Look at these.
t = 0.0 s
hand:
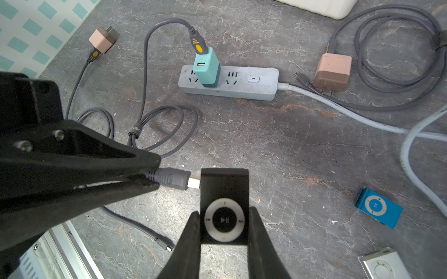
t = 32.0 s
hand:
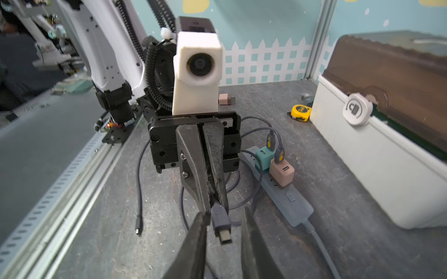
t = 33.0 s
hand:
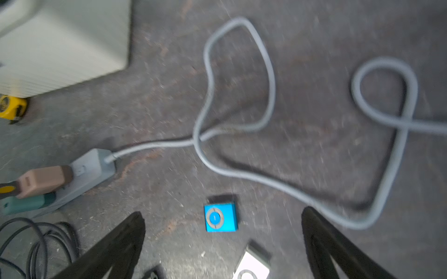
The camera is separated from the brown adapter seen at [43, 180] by 21.5 cm.
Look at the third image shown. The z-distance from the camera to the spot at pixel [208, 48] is 23.3 cm.
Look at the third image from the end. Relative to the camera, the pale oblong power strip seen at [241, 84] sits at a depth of 25.9 cm.
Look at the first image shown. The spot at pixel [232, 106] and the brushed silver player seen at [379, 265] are 27.4 cm apart.
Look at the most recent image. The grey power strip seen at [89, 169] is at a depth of 24.1 cm.
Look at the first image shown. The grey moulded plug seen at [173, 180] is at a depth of 9.4 cm.
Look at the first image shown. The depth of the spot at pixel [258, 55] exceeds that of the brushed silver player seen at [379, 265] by 11.0 cm.
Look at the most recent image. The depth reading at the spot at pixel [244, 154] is 20.3 cm.
